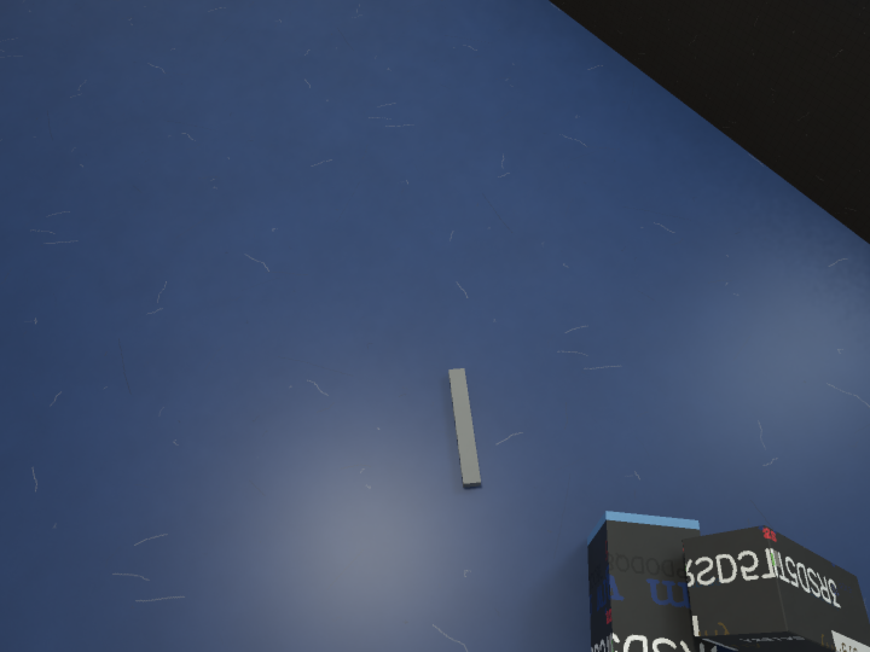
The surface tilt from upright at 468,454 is 90 deg.
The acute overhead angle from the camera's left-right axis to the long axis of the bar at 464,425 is 84 deg.
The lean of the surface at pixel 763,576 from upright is 40 deg.
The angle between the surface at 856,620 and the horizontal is 40 deg.
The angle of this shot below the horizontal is 55 deg.
